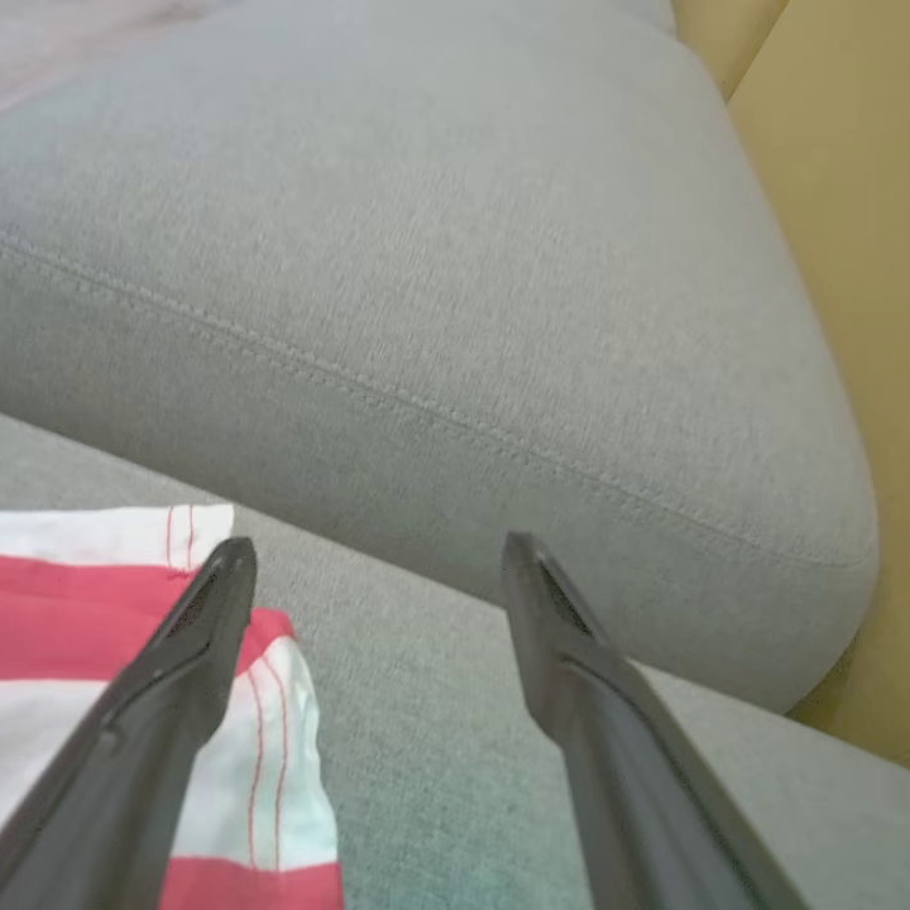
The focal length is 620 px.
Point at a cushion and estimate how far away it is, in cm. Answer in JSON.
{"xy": [379, 278], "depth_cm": 29.7}
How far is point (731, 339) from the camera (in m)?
0.355
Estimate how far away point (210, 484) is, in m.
0.301
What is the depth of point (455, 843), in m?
0.132
